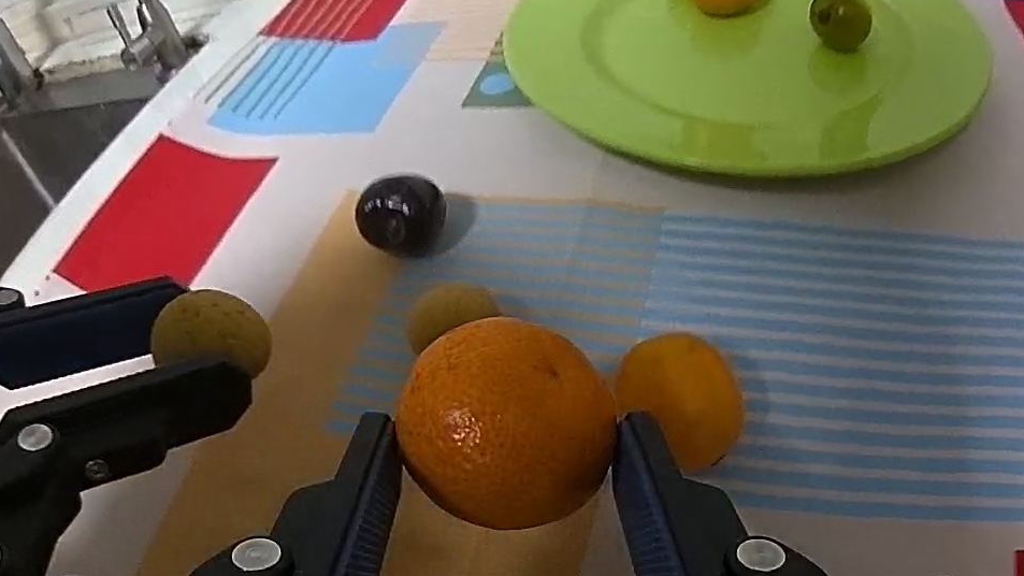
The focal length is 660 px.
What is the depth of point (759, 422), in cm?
16.3
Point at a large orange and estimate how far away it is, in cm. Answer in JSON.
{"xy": [508, 423], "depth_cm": 10.2}
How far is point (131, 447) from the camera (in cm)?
10.3
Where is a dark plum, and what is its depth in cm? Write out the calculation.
Location: (400, 214)
Edges: (357, 203), (445, 225)
Span in the image = sqrt((445 - 357)^2 + (225 - 203)^2) = 91 px
Actual span ≈ 3.2 cm
Depth = focal length * actual span / span in the image = 660 * 3.2 / 91 = 23.2 cm
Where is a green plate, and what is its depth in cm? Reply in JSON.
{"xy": [744, 124], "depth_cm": 23.4}
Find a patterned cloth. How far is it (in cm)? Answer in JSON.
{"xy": [873, 328], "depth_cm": 17.2}
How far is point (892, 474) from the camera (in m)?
0.14
